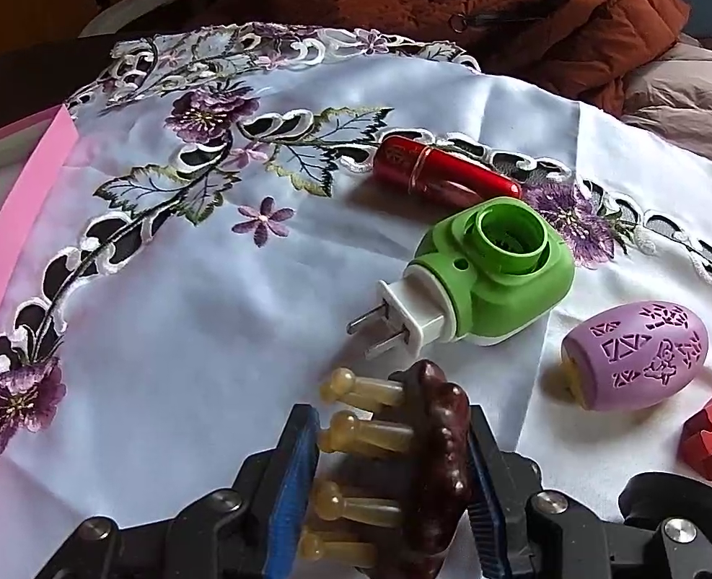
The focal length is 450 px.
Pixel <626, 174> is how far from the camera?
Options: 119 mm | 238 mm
238 mm
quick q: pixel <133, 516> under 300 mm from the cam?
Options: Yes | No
Yes
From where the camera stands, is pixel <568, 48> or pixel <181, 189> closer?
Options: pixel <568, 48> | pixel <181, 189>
pixel <181, 189>
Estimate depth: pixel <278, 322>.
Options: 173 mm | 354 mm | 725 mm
173 mm
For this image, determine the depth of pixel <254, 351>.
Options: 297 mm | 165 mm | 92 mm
165 mm
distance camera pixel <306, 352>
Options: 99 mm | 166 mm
166 mm
